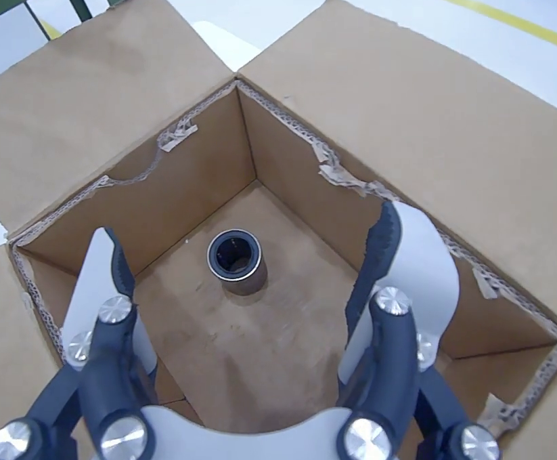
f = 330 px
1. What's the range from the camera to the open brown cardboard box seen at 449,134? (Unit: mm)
218 mm.
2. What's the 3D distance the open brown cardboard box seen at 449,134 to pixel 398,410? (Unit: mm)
That's roughly 203 mm.
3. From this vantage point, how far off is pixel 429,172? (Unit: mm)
It's about 212 mm away.
